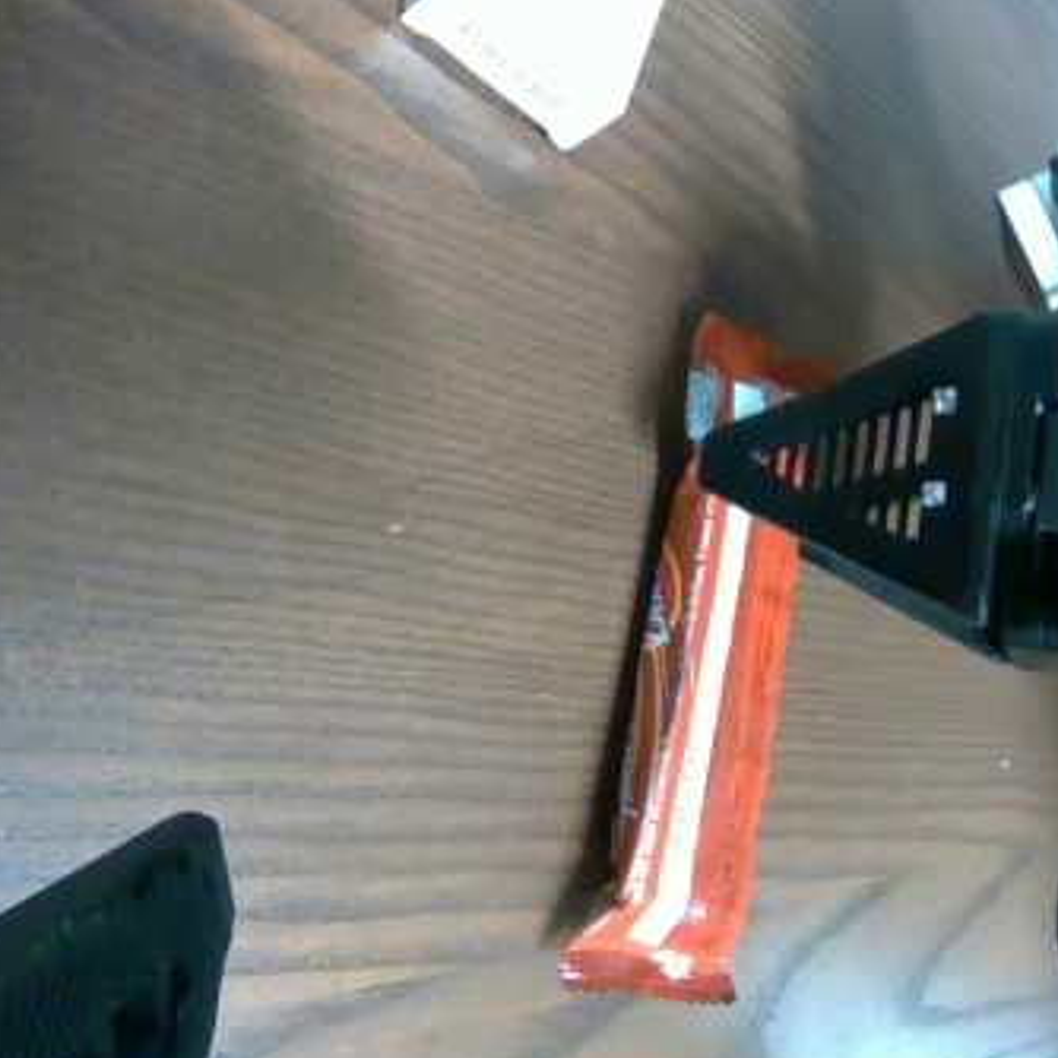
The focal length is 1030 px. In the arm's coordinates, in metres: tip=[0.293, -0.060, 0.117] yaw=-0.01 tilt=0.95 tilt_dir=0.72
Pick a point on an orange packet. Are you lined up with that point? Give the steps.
Orange packet: pixel (650, 951)
Spot straight below the gripper: (113, 745)
Error right in the image ≈ 0.123 m
Error up in the image ≈ -0.058 m
Image right, in the arm's axes = (cos(yaw), sin(yaw)) = (cos(-0.01), sin(-0.01)) = (1.000, -0.010)
Image up, in the arm's axes = (-sin(yaw), cos(yaw)) = (0.010, 1.000)
Move = error right * image right + error up * image up = 0.123 * (1.000, -0.010) + (-0.058) * (0.010, 1.000) = (0.122, -0.059) m
Goal = tip + move = (0.293, -0.060) + (0.122, -0.059) = (0.415, -0.119) m
Length of the move = sqrt(0.122^2 + (-0.059)^2) = 0.136 m
Lined up (within 0.02 m)? 0.136 >= 0.02, so no
